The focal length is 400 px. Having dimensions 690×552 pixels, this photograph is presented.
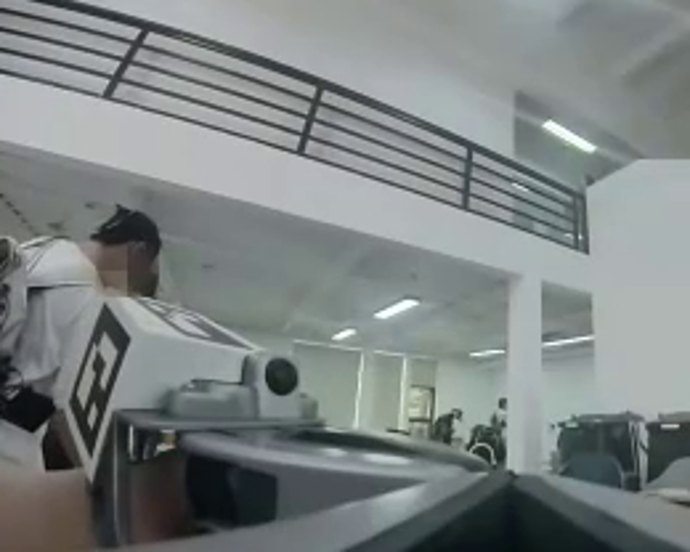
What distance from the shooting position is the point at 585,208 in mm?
3600

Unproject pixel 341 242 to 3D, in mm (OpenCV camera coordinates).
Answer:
(-35, -263, 3372)

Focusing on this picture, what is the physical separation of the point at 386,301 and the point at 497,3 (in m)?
3.521

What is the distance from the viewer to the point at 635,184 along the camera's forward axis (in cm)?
280.0

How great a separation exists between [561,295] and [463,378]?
3.305 metres

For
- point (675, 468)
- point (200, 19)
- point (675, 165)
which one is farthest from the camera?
point (200, 19)

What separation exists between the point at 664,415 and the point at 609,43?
4174 mm

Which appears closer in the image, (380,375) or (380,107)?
(380,107)

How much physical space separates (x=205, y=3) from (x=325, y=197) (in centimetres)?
218.8

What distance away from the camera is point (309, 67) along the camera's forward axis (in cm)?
344.0

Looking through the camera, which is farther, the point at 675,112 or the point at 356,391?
the point at 356,391

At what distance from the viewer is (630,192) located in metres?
2.850

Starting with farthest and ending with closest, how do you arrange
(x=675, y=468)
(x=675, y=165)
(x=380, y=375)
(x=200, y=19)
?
(x=380, y=375) > (x=200, y=19) > (x=675, y=165) > (x=675, y=468)

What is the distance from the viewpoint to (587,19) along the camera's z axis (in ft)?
11.330

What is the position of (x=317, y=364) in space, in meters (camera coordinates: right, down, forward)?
(-0.491, 1.450, 6.952)

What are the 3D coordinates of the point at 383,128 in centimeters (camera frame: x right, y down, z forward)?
(25.8, -119.4, 327.1)

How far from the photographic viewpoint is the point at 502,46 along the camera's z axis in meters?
3.980

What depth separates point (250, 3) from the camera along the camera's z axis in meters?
3.511

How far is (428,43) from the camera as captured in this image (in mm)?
3814

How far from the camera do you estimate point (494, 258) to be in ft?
10.219

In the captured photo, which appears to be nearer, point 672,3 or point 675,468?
point 675,468

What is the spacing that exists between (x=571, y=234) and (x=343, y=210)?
222.7 centimetres

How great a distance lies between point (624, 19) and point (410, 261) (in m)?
3.606
